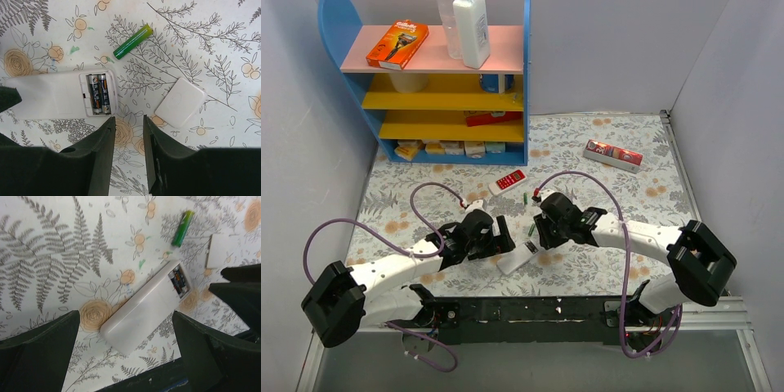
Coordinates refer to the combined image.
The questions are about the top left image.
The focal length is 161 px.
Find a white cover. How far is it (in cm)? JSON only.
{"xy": [180, 102], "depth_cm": 16.8}
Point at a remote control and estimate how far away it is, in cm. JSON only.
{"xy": [44, 98], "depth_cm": 18.0}
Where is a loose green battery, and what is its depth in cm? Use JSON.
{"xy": [132, 40], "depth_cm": 15.2}
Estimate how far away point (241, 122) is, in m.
0.165
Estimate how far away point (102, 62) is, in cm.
17.3
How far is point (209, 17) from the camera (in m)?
0.142
